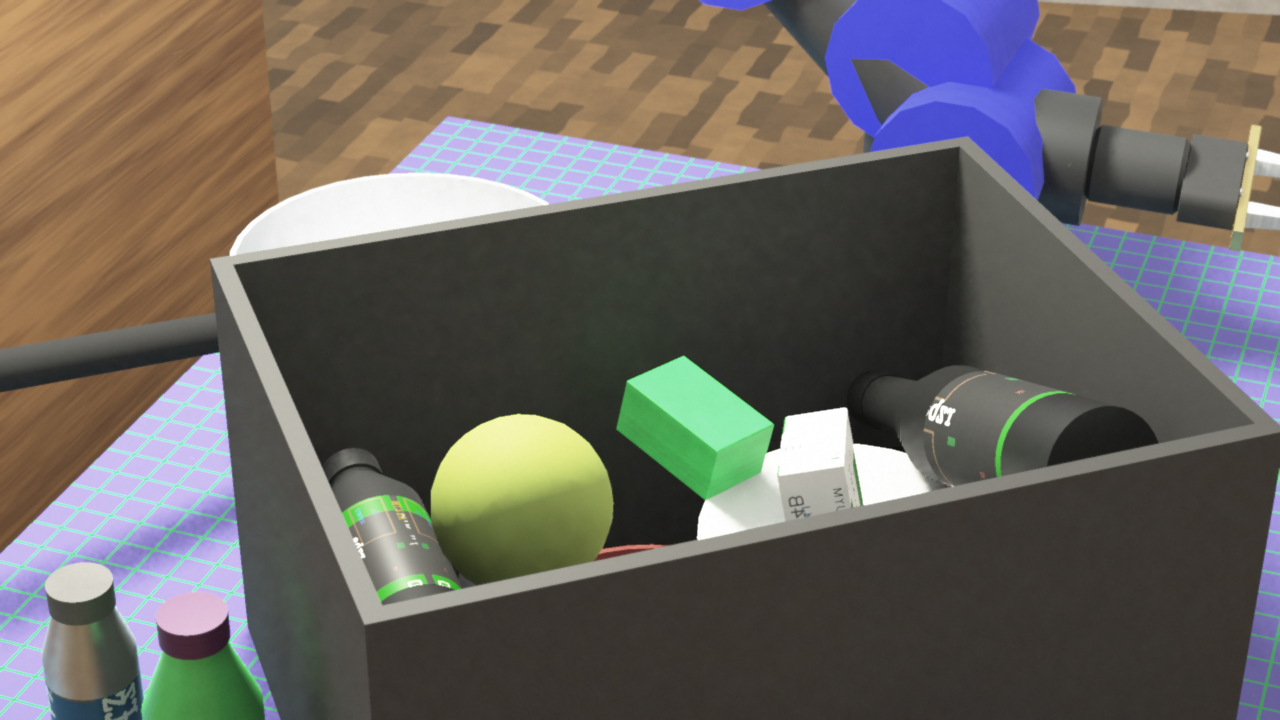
which of point <550, 24> and the bottle @ <990, 423> does the camera see from farther away
Point <550, 24>.
What's the z-distance of the block @ <694, 427> from the camera?
1.146 meters.
How far back from the lens is point <720, 306>?
1.236 meters.
What distance is there between the block @ <694, 427> and the bottle @ <990, 423>?
0.144 meters.
Would point <577, 106> be farther from the viewpoint than point <236, 393>? Write 1 for yes and 0 for no.
1
